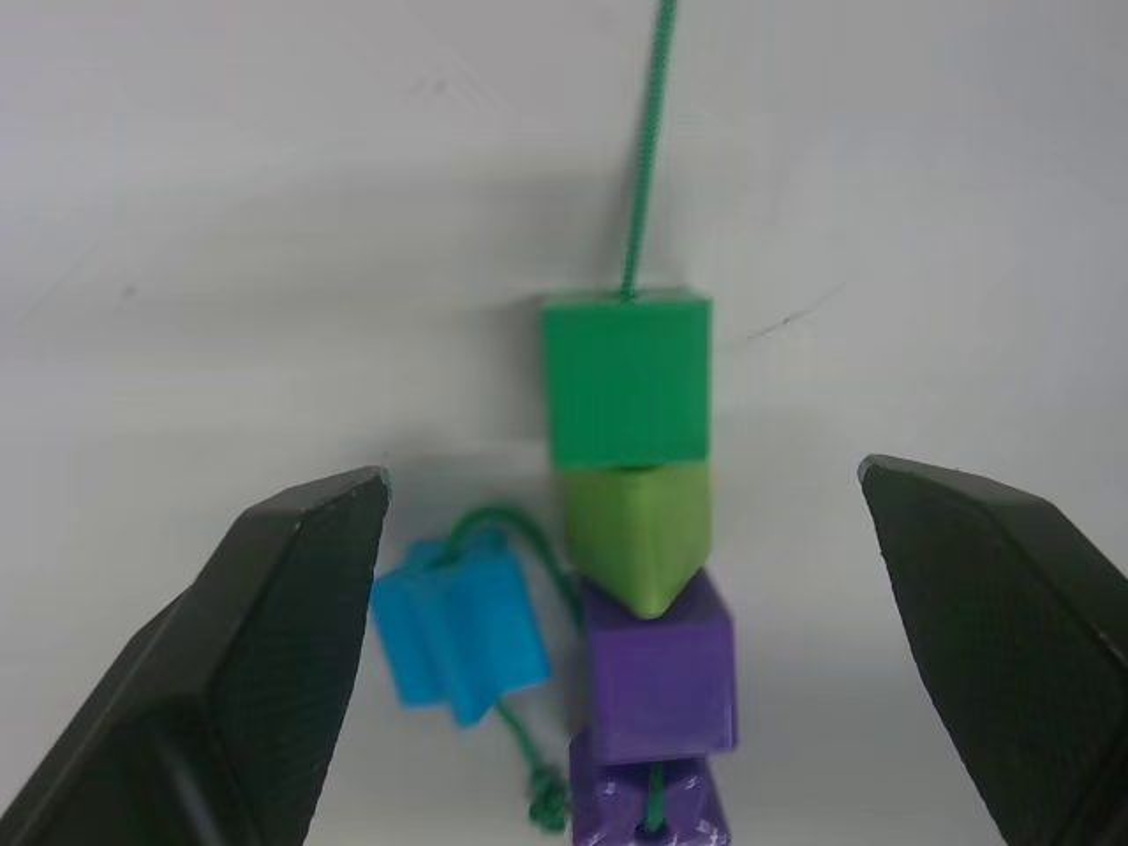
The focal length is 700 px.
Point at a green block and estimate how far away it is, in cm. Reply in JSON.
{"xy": [624, 360], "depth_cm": 11.4}
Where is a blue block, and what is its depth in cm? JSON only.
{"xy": [455, 624], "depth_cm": 13.2}
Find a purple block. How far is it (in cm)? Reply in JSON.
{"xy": [663, 674], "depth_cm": 13.2}
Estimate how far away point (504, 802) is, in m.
0.18
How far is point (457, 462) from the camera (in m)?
0.15
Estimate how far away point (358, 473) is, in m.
0.10
